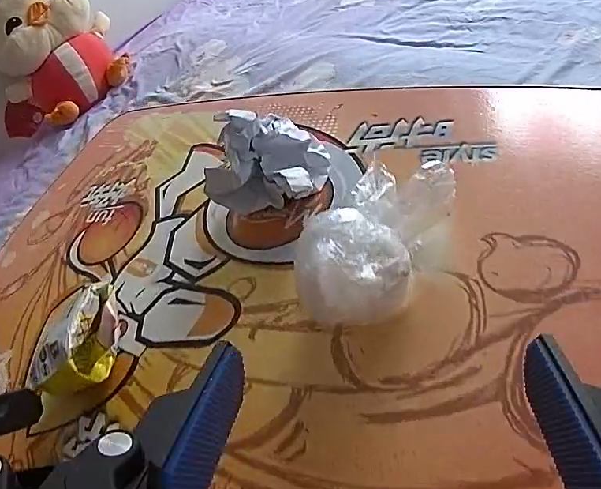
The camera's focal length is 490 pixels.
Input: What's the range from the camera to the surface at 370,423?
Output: About 0.16 metres.
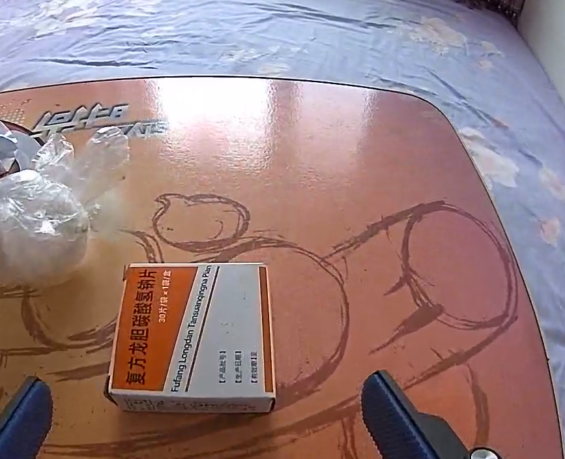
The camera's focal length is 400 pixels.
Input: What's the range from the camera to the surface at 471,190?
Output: About 0.21 metres.
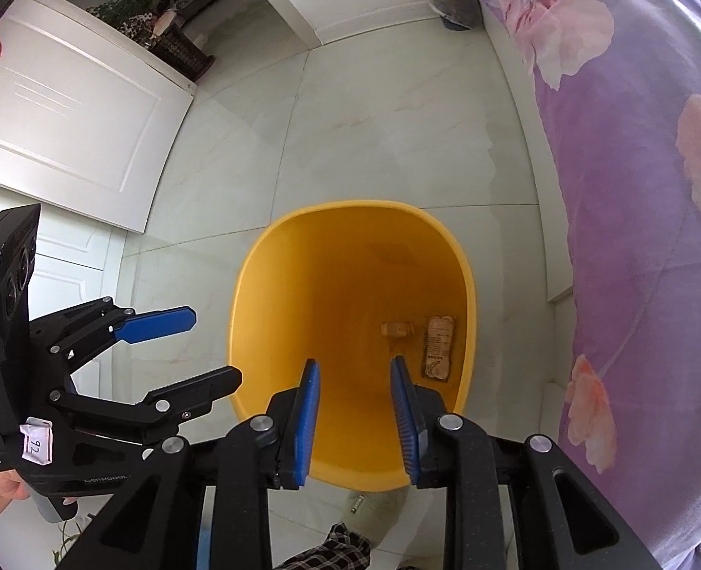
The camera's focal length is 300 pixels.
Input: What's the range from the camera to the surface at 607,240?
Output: About 0.12 metres.
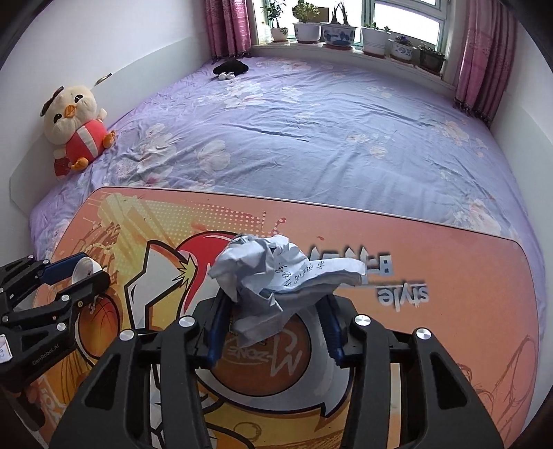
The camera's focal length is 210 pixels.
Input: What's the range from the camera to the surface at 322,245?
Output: About 0.14 metres.
